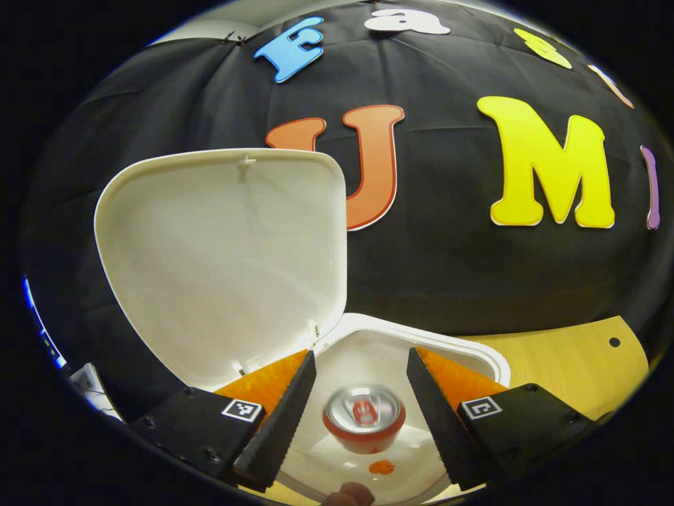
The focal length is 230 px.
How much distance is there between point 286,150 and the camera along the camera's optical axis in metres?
0.14

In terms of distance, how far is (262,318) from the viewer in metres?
0.16

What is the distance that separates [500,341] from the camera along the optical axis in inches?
16.23

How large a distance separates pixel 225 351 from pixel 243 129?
1.839 ft

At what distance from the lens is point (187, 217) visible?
104 mm

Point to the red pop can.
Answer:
[364,419]

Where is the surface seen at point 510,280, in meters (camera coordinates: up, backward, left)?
(-0.060, -0.339, -0.335)

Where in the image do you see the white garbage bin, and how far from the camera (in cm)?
[476, 351], 14.5 cm

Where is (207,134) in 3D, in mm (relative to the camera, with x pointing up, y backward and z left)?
(381, -479, 386)

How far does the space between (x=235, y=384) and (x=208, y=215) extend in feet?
0.35

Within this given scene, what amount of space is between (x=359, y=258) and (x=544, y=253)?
376mm

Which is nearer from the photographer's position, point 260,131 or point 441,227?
point 441,227

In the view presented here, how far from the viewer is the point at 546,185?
0.26 m

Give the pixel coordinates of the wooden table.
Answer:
(571,362)

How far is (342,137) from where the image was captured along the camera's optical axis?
390mm

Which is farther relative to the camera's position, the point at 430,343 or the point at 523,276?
the point at 523,276

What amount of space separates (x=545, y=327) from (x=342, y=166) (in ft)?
2.21

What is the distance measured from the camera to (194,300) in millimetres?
120

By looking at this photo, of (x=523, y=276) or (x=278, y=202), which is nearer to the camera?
(x=278, y=202)

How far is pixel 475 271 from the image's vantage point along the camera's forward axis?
36.1cm
